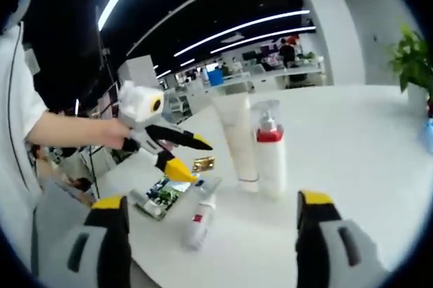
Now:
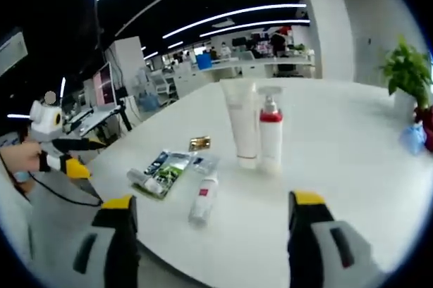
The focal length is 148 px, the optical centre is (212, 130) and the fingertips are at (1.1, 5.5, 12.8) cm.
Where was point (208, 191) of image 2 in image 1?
[203, 217]
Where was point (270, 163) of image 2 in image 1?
[271, 186]
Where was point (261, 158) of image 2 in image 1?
[263, 180]
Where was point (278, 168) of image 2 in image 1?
[281, 191]
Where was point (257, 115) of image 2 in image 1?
[254, 134]
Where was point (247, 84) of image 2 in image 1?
[239, 101]
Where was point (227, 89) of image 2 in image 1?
[219, 108]
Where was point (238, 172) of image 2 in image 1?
[239, 196]
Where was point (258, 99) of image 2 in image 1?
[253, 116]
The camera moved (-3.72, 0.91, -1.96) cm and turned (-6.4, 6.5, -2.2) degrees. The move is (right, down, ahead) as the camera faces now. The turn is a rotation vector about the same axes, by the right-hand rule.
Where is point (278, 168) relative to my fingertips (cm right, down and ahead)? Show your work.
Same point in image 1: (281, 191)
Lens distortion: too large to triangulate
Depth ≈ 26.6 cm
Right of the camera ≈ 13.2 cm
Down from the camera ≈ 7.7 cm
From the fingertips = (right, down, depth) - fingertips = (13.2, 7.7, 26.6) - (1.1, 5.5, 12.8) = (12.1, 2.2, 13.8) cm
Between the fingers? no
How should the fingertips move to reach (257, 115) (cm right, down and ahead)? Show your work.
Same point in image 1: (254, 134)
Lens distortion: small
Corrected for the turn = (254, 134) rotated by (6.4, -6.5, 2.2) degrees = (237, 119)
Shift in x = 237 - 257 = -20 px
Pixels from centre = 237 - 212 = 25 px
Depth = (focal length * move right - pixels from centre * move ahead) / shift = (148 * (-3.72) - 25 * (-1.96)) / (-20) = (-550.56 - (-49)) / (-20) = -501.56 / (-20) = 25.1 cm
Right of the camera ≈ 7.9 cm
Down from the camera ≈ -2.5 cm
From the fingertips = (right, down, depth) - fingertips = (7.9, -2.5, 25.1) - (1.1, 5.5, 12.8) = (6.8, -8.0, 12.3) cm
Between the fingers? no
